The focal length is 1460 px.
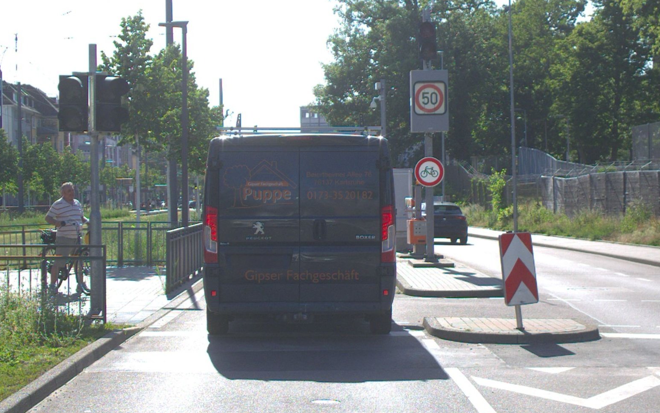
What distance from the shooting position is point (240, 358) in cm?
1359

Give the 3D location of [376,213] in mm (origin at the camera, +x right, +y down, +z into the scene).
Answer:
(470, 74, 14612)

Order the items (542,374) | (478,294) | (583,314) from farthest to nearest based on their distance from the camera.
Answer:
(478,294), (583,314), (542,374)

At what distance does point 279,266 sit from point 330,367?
194 centimetres

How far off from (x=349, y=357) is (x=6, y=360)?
10.3 feet

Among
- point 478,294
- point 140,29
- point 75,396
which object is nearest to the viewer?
point 75,396

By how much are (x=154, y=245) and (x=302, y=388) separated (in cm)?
2044

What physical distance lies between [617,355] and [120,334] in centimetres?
500

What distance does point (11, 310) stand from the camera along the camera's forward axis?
1555 centimetres

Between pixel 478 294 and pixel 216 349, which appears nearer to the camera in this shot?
pixel 216 349

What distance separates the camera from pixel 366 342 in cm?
1522

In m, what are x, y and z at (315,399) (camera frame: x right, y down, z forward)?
(-0.11, 1.44, 10.97)

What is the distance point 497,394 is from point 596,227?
39.6 meters

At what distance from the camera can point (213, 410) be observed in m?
10.3

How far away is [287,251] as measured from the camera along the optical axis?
14.6 metres

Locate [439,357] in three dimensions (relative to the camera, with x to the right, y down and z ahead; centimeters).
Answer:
(103, 141, 1371)

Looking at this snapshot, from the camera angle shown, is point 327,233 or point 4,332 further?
point 327,233

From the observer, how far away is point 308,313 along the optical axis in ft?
47.6

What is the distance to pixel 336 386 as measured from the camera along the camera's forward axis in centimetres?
1173

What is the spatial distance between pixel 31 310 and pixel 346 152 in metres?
3.83

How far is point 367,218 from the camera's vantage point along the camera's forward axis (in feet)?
47.8

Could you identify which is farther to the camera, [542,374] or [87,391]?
[542,374]

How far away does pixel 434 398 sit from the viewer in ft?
36.3
